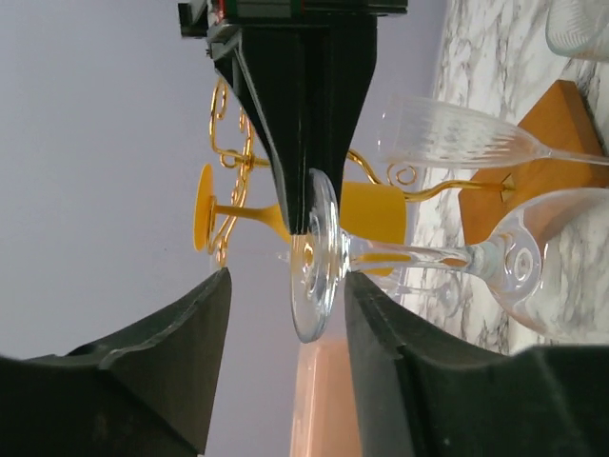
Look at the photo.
Camera-wise, the surface at (553, 86) or the surface at (291, 367), which is closer? Answer: surface at (553, 86)
How far is the surface at (47, 118) from the surface at (553, 86), in millimeters? Leave out the unit. Answer: 806
From where this photo was taken, how far away is the surface at (47, 118), in millimeters? Leave out the unit. Answer: 692
Who's closer to the camera, the surface at (203, 288) or the surface at (355, 427)? Answer: surface at (203, 288)
Is the separation between the surface at (72, 161) and the camera under 410mm? Return a boolean. Answer: False
